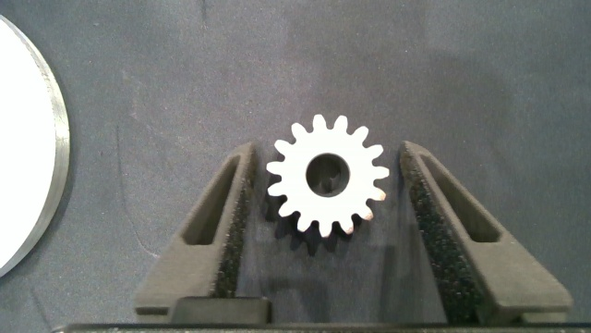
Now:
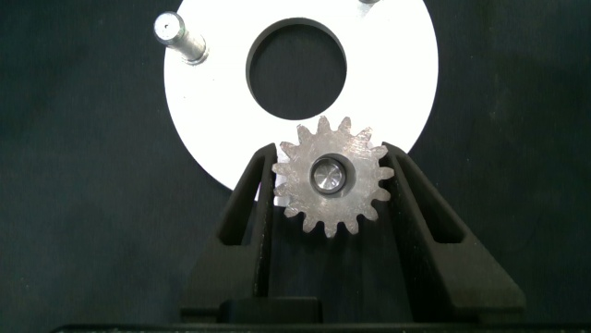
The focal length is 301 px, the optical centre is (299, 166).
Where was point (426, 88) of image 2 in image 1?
[39, 116]
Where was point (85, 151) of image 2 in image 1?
out of view
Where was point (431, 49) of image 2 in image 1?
[29, 72]
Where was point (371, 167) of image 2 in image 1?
moved
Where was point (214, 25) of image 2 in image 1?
out of view
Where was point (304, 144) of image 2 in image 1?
moved
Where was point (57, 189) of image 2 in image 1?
out of view
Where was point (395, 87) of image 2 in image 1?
[5, 126]
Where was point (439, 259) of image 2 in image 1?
on the gripper
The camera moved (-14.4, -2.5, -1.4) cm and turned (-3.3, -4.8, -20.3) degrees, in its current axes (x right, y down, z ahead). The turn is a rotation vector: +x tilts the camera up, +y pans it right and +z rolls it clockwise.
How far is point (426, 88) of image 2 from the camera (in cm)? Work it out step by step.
In image 1: (39, 116)
Lens distortion: small
Corrected for the turn = (39, 116) rotated by (3.3, 4.8, 20.3) degrees = (109, 22)
Disparity in x = 109 − 426 = -317 px
Pixels from centre = 109 − 299 = -190 px
Depth = (focal length × move right − pixels from centre × move ahead) / disparity = (301 × (-14.4) − (-190) × (-1.4)) / (-317) = (-4334.4 − 266) / (-317) = -4600.4 / (-317) = 14.5 cm
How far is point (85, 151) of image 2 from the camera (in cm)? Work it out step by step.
In image 1: out of view, so can't triangulate
Estimated depth ≈ 16.9 cm
